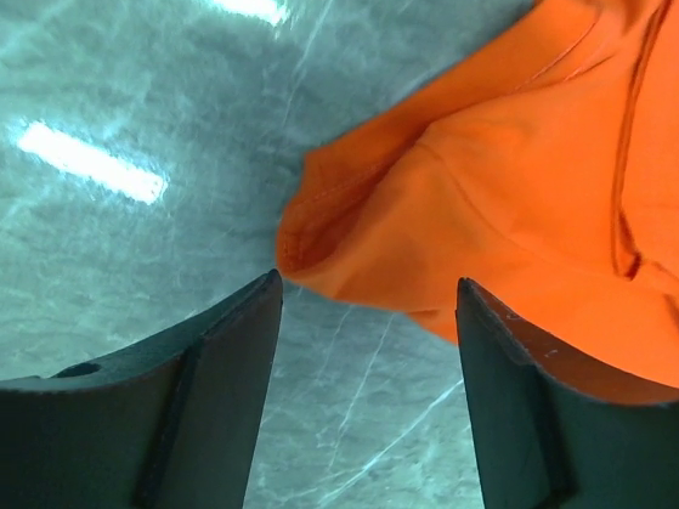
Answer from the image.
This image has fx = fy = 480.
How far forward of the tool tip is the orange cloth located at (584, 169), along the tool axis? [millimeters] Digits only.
85
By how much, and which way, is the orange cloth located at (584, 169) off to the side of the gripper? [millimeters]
98 to the right
